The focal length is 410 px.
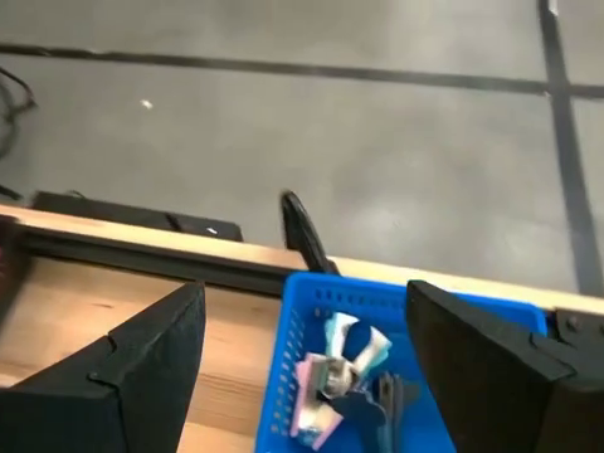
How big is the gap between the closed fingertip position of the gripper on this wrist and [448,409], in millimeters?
41

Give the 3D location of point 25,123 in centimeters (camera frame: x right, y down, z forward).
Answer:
(-119.4, -44.3, 165.8)

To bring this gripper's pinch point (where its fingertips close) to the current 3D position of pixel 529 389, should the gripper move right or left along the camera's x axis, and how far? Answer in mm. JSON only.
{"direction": "right", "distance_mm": 33}

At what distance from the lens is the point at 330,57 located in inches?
71.09

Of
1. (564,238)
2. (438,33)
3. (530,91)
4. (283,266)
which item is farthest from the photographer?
(438,33)

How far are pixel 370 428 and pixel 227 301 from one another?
137 mm

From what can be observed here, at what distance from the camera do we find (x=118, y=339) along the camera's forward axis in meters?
0.07

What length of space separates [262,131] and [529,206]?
969mm

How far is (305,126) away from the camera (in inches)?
62.68

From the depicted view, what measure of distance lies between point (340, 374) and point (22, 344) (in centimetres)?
24.6

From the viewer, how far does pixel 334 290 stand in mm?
267

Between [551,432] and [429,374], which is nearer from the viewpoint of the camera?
[551,432]

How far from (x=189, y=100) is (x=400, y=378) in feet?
5.43

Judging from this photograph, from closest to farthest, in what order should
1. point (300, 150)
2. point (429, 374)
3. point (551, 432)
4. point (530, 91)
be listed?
point (551, 432) < point (429, 374) < point (300, 150) < point (530, 91)

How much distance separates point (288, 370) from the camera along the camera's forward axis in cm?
25.2

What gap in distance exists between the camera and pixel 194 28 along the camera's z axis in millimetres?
1969

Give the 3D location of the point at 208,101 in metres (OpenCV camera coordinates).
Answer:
(-0.398, -0.527, 1.685)

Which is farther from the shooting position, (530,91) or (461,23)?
(461,23)

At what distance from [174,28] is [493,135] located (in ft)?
5.10

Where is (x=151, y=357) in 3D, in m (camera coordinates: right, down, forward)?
(-0.026, 0.023, 0.068)

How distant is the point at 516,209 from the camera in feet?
4.52

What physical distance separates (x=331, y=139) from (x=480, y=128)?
0.55m

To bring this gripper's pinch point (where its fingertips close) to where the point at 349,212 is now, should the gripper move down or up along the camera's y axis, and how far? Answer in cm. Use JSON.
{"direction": "up", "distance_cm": 6.7}

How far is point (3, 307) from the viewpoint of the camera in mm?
306

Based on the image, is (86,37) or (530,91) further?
(86,37)

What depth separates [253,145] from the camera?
1546mm

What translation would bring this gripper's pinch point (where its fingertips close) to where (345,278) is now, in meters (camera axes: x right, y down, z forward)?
(0.024, 0.015, 0.151)
